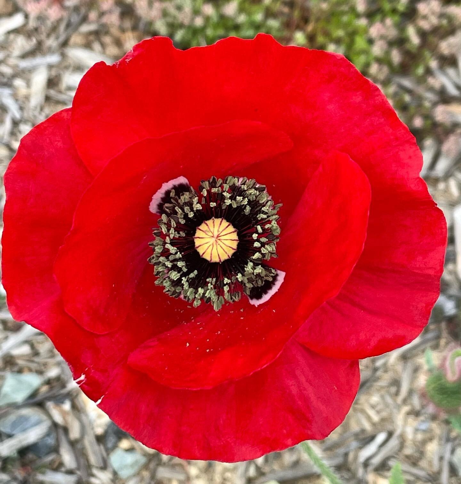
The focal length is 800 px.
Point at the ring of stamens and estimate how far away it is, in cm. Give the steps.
Location: (215, 241)
Edge pixels: (164, 291), (266, 192)
Apparent size = √((266 - 164)² + (291 - 192)²) = 142 px
Physical size ≈ 2.6 cm
Distance = focal length · physical size / apparent size = 800 · 2.6 / 142 = 14.6 cm
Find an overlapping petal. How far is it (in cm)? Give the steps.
Location: (238, 409)
Edge pixels: (114, 420), (354, 393)
Apparent size = √((354 - 114)² + (420 - 393)²) = 242 px
Physical size ≈ 3.9 cm
Distance = focal length · physical size / apparent size = 800 · 3.9 / 242 = 12.9 cm
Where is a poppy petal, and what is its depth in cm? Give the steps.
Location: (289, 305)
Edge pixels: (177, 386), (368, 184)
Apparent size = √((368 - 177)² + (386 - 184)²) = 278 px
Physical size ≈ 4.4 cm
Distance = focal length · physical size / apparent size = 800 · 4.4 / 278 = 12.7 cm
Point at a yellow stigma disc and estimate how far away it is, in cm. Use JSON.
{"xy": [215, 240], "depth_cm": 14.6}
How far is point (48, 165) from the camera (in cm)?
13.0
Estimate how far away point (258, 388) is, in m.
0.131
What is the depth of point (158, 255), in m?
0.141
